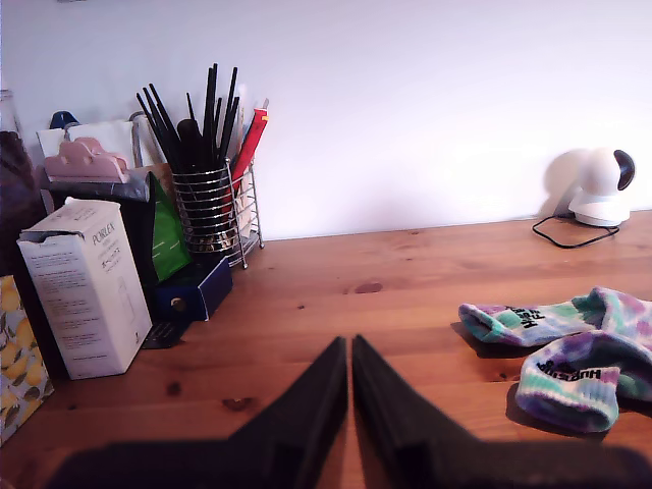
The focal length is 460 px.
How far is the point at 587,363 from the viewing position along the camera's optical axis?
39.5 centimetres

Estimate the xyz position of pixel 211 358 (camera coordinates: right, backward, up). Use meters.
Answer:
(-0.132, -0.483, -0.110)

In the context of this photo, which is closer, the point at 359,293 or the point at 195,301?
the point at 195,301

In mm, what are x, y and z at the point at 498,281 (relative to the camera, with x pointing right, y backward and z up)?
(219, -627, -38)

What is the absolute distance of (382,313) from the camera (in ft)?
1.833

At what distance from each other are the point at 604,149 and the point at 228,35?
0.597m

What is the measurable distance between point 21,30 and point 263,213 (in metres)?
0.430

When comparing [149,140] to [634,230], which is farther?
[634,230]

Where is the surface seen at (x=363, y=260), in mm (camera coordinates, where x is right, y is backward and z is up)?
(41, -725, -11)

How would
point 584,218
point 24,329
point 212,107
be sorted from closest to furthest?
1. point 24,329
2. point 212,107
3. point 584,218

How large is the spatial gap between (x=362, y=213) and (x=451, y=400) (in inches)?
17.20

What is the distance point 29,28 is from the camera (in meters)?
0.655

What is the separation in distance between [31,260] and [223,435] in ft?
0.738

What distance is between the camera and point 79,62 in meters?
0.676

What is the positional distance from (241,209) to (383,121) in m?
0.262

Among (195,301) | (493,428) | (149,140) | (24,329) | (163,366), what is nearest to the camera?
(493,428)

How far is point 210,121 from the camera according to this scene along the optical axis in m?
0.614

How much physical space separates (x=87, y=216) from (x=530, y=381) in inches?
16.69

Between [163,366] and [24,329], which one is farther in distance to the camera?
[163,366]

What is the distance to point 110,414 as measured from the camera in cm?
40.7

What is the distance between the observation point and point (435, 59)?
0.689 metres

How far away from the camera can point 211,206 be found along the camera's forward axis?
0.650 meters

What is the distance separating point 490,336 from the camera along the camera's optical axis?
0.454m
